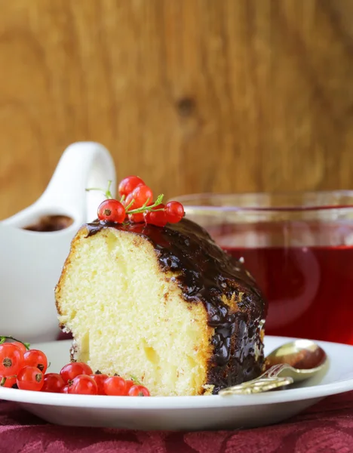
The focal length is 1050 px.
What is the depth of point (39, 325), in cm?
49.0
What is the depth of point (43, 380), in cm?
38.3
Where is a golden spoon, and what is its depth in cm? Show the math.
Location: (284, 368)
Edge pixels: (222, 395), (323, 349)
Apparent size = sqrt((323 - 222)^2 + (395 - 349)^2) = 111 px
True size: about 4.6 cm
Depth = focal length * true size / apparent size = 1050 * 4.6 / 111 = 43.5 cm
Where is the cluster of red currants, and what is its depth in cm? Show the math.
Location: (139, 205)
Edge pixels: (102, 201), (183, 212)
Apparent size = sqrt((183 - 102)^2 + (212 - 201)^2) = 82 px
True size: about 3.2 cm
Depth = focal length * true size / apparent size = 1050 * 3.2 / 82 = 41.0 cm
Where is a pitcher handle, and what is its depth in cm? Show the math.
Location: (79, 179)
Edge pixels: (61, 209), (102, 146)
Apparent size = sqrt((102 - 61)^2 + (209 - 146)^2) = 75 px
True size: about 3.9 cm
Depth = focal length * true size / apparent size = 1050 * 3.9 / 75 = 54.6 cm
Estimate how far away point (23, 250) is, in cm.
48.2
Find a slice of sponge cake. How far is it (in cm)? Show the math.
Location: (161, 308)
Edge pixels: (65, 264), (262, 352)
Apparent size = sqrt((262 - 65)^2 + (352 - 264)^2) = 216 px
True size: about 8.4 cm
Depth = focal length * true size / apparent size = 1050 * 8.4 / 216 = 40.8 cm
